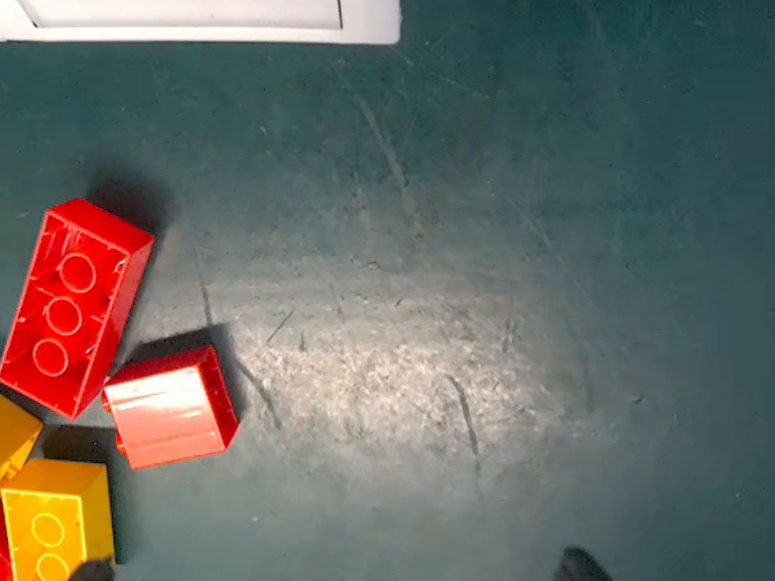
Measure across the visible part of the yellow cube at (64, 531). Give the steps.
Actual span ≈ 3.7 cm
Opposite edges: (8, 538), (111, 527)
Span in pixels = sqrt((111 - 8)^2 + (538 - 527)^2) = 104 px
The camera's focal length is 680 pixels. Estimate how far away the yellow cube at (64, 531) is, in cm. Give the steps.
Depth = focal length * actual span / span in pixels = 680 * 3.7 / 104 = 24.2 cm
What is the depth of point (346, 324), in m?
0.24
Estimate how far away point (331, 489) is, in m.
0.25
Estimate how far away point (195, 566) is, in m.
0.27
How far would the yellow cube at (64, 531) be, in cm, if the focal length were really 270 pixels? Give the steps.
Depth = focal length * actual span / span in pixels = 270 * 3.7 / 104 = 9.6 cm
